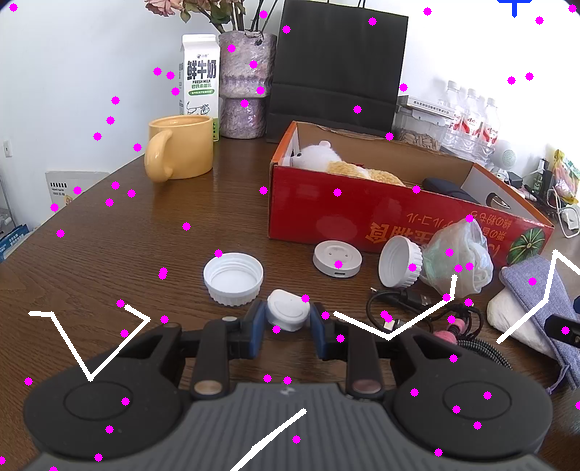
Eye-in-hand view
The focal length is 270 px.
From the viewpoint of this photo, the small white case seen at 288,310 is 14.8 centimeters away.
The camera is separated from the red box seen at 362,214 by 21.9 centimeters.
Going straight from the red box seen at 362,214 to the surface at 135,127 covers 74.4 centimeters.
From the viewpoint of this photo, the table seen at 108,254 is 20.5 centimeters away.
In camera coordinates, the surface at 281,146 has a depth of 25.6 centimeters.
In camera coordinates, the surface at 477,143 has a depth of 52.9 centimeters.
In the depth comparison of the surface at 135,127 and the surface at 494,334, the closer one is the surface at 494,334.
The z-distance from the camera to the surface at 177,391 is 5.4 centimeters.
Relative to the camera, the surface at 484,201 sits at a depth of 34.6 centimeters.
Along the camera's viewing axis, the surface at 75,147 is 69.9 centimeters out.
